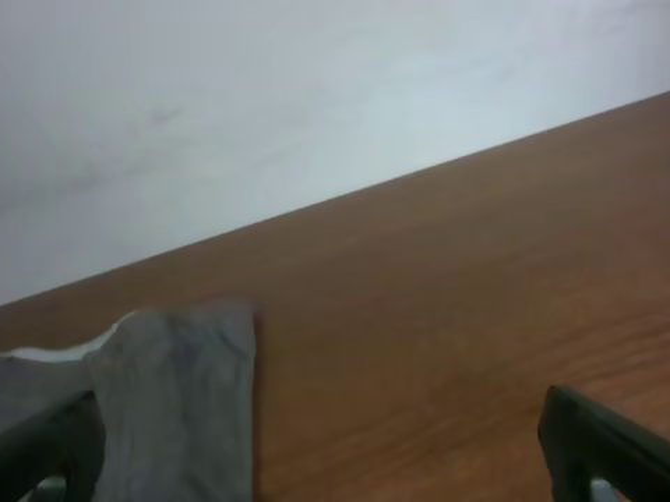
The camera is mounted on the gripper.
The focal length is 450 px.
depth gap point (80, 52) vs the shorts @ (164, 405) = 205 mm
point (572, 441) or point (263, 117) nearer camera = Point (572, 441)
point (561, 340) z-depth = 323 mm
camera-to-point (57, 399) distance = 329 mm
